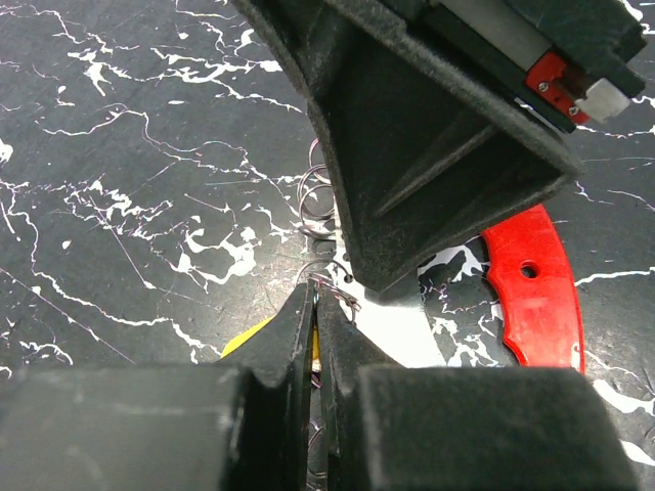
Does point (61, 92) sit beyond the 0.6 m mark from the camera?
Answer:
Nope.
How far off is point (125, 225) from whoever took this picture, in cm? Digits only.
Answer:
20.9
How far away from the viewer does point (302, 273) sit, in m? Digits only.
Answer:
0.178
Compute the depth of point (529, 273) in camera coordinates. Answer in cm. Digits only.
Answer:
15.5
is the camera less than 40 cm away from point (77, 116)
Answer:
Yep.
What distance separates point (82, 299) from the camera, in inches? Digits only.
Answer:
7.7
